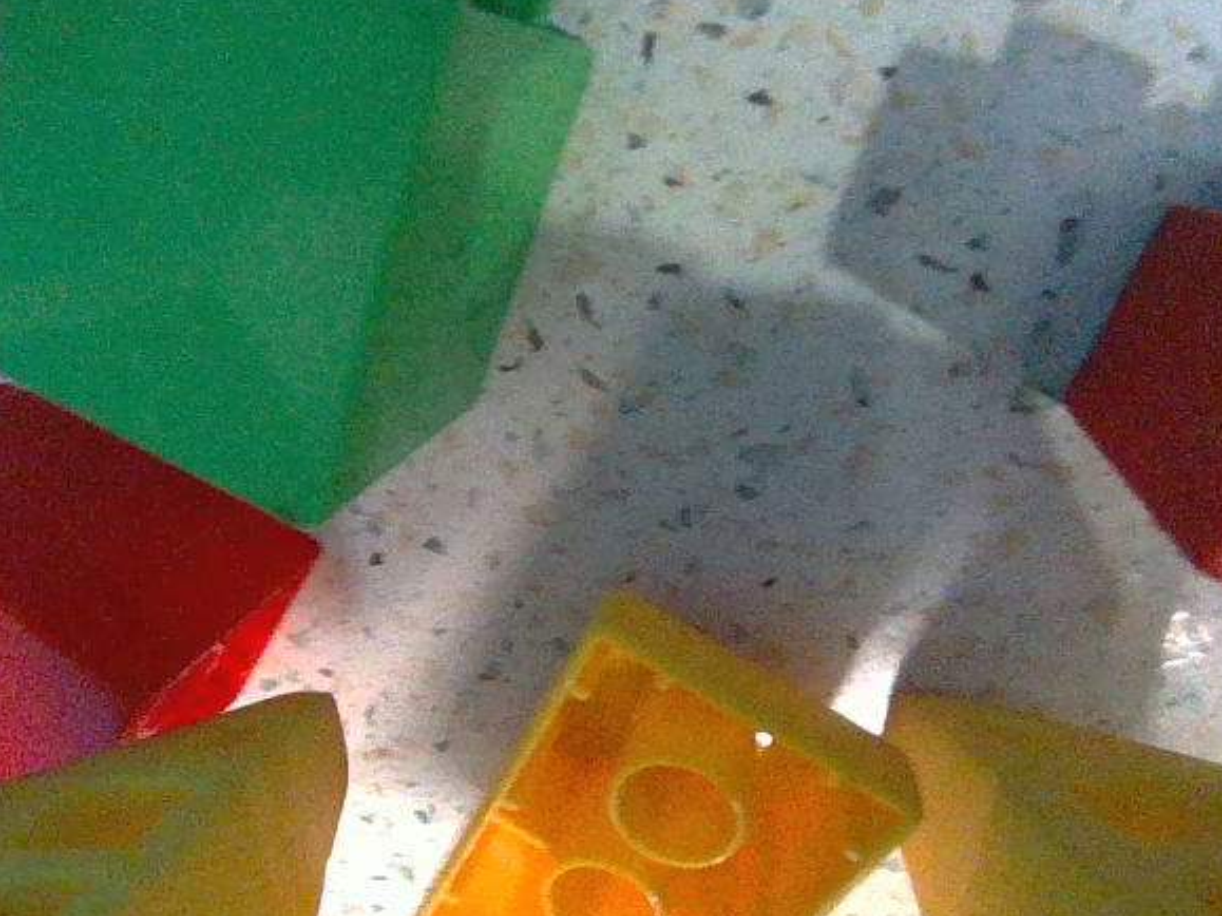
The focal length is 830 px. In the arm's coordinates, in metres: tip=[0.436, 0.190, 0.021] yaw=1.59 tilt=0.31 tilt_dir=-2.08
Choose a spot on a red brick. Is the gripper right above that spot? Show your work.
Red brick: pixel (74, 592)
Going straight down, the gripper lands at: (616, 735)
Offset right in the image ≈ -0.049 m
Offset up in the image ≈ 0.022 m
Image right, in the arm's axes = (cos(yaw), sin(yaw)) = (cos(1.59), sin(1.59)) = (-0.019, 1.000)
Image up, in the arm's axes = (-sin(yaw), cos(yaw)) = (-1.000, -0.019)
Move = offset right × image right + offset up × image up = -0.049 × (-0.019, 1.000) + 0.022 × (-1.000, -0.019) = (-0.021, -0.049) m
New position = tip + move = (0.436, 0.190) + (-0.021, -0.049) = (0.415, 0.141) m
Distance to move = √((-0.021)² + (-0.049)²) = 0.053 m
Lined up (within 0.02 m)? 0.053 ≥ 0.02, so no
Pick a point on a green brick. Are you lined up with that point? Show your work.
Green brick: pixel (243, 186)
Going straight down, the gripper lands at: (616, 735)
Offset right in the image ≈ -0.017 m
Offset up in the image ≈ 0.060 m
Image right, in the arm's axes = (cos(yaw), sin(yaw)) = (cos(1.59), sin(1.59)) = (-0.019, 1.000)
Image up, in the arm's axes = (-sin(yaw), cos(yaw)) = (-1.000, -0.019)
Move = offset right × image right + offset up × image up = -0.017 × (-0.019, 1.000) + 0.060 × (-1.000, -0.019) = (-0.060, -0.018) m
New position = tip + move = (0.436, 0.190) + (-0.060, -0.018) = (0.376, 0.172) m
Distance to move = √((-0.060)² + (-0.018)²) = 0.063 m
Lined up (within 0.02 m)? 0.063 ≥ 0.02, so no
